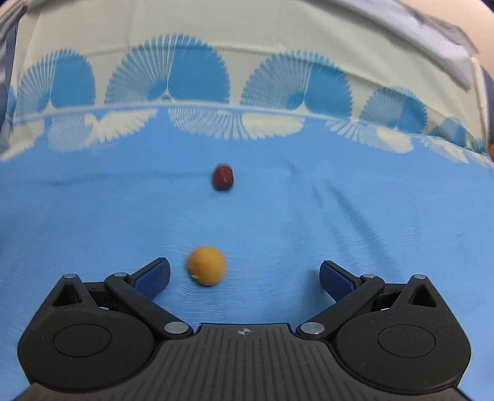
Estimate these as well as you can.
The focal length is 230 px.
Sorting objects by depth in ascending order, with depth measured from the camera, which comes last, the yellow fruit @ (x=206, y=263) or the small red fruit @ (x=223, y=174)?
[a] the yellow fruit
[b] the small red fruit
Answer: [b] the small red fruit
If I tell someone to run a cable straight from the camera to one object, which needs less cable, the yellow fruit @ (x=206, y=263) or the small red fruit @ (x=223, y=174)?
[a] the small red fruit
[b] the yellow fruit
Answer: [b] the yellow fruit
